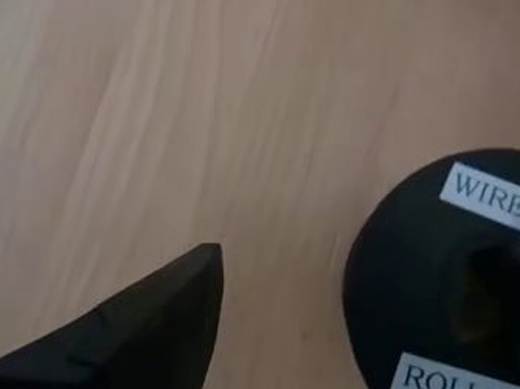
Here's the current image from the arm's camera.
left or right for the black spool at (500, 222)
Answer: Right
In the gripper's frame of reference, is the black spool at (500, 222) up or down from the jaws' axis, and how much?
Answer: Up 1.1 centimetres
